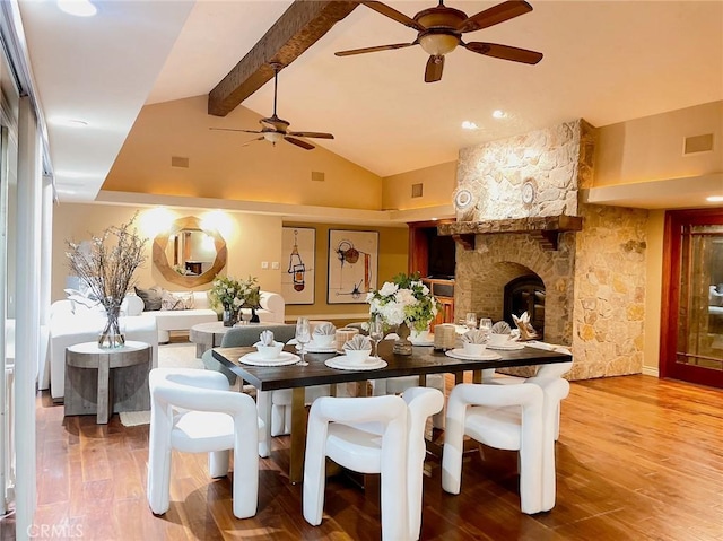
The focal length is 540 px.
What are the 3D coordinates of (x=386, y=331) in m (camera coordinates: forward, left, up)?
(3.38, -0.16, -0.38)

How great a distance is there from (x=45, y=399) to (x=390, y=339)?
3.25m

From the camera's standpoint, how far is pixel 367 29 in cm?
552

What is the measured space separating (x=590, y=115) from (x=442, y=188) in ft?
10.1

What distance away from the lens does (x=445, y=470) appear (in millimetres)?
3111

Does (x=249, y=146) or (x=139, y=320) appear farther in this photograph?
(x=249, y=146)

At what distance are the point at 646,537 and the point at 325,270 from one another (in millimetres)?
8348

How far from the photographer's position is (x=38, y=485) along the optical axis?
308 centimetres

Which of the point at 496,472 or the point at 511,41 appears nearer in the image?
the point at 496,472

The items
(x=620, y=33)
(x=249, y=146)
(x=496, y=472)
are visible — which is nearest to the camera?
(x=496, y=472)

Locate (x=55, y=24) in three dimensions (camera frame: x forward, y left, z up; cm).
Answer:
(190, 107, 86)

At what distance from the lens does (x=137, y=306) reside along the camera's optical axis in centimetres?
743

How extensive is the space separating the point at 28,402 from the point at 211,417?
920 mm

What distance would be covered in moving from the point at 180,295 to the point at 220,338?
297 cm

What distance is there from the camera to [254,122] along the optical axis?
9.15 metres

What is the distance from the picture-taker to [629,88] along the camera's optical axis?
5293 mm

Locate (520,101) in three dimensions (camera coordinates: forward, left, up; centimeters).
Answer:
(605, -178, 190)

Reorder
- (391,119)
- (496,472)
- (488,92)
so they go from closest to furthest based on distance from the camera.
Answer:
1. (496,472)
2. (488,92)
3. (391,119)

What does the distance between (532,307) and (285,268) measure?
475 cm

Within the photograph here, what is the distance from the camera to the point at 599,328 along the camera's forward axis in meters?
6.31

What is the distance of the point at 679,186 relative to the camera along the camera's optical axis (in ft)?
17.0

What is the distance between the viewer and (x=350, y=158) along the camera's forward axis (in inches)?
395

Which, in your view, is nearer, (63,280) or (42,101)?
(42,101)
